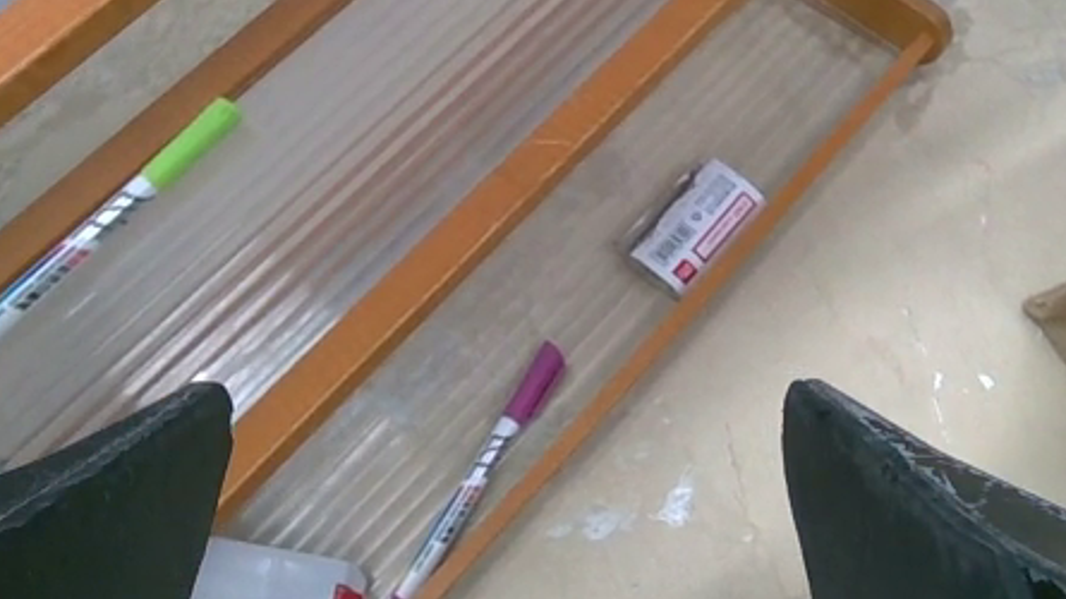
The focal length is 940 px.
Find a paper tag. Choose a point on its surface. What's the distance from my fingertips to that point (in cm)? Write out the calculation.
Where the fingertips would meet: pixel (504, 404), depth ≈ 14.8 cm
Paper tag: pixel (722, 202), depth ≈ 46.9 cm
Ahead = object depth − fingertip depth = 46.9 − 14.8 = 32.1 cm
Right of the fingertips ≈ 9.2 cm
Down from the fingertips ≈ -4.8 cm
Distance = √(ahead² + right² + down²) = √(32.1² + 9.2² + (-4.8)²) = 33.7 cm
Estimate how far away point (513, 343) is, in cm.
46.8
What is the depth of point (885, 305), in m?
0.460
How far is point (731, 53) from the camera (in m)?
0.536
